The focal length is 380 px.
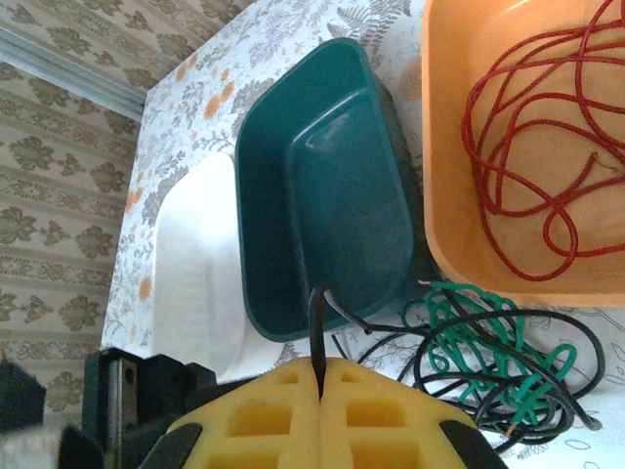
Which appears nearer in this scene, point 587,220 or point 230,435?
point 230,435

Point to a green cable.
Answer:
[479, 337]

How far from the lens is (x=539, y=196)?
0.809ft

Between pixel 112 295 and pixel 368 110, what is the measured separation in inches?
22.59

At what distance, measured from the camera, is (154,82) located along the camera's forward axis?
0.804 meters

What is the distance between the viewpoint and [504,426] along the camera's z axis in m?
0.217

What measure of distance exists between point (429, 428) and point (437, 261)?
0.165 meters

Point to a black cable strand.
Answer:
[314, 317]

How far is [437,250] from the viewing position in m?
0.218

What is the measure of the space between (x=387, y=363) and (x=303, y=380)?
23.4 cm

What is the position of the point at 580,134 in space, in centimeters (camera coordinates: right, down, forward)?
(16.7, -6.3, 23.7)

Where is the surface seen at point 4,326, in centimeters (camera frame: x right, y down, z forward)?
(-52.6, 15.7, 63.8)

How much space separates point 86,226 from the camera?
759 mm

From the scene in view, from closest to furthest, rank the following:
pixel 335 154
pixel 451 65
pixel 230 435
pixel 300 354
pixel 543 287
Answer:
pixel 230 435, pixel 543 287, pixel 451 65, pixel 300 354, pixel 335 154

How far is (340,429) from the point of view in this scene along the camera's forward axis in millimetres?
62

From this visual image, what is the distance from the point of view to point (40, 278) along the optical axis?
68.6 cm

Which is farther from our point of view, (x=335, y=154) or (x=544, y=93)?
(x=335, y=154)

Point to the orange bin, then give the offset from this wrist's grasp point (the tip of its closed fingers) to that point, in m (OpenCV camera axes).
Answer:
[451, 205], offset (0.086, -0.054, 0.149)

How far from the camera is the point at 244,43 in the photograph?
22.40 inches

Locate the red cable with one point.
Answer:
(537,147)

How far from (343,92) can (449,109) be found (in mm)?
141

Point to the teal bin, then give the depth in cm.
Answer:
(322, 176), 38.6 cm
